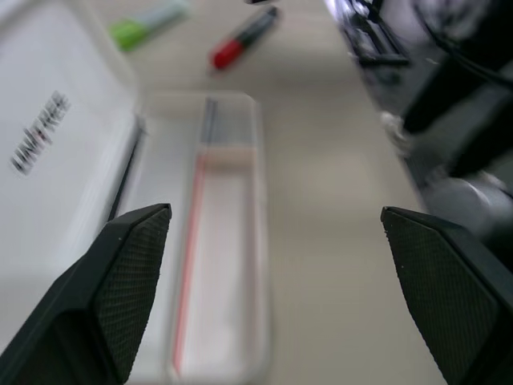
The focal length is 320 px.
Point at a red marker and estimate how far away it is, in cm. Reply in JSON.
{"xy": [244, 38], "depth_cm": 29.7}
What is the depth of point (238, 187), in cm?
20.4
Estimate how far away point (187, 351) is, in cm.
14.1
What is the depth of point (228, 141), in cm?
22.8
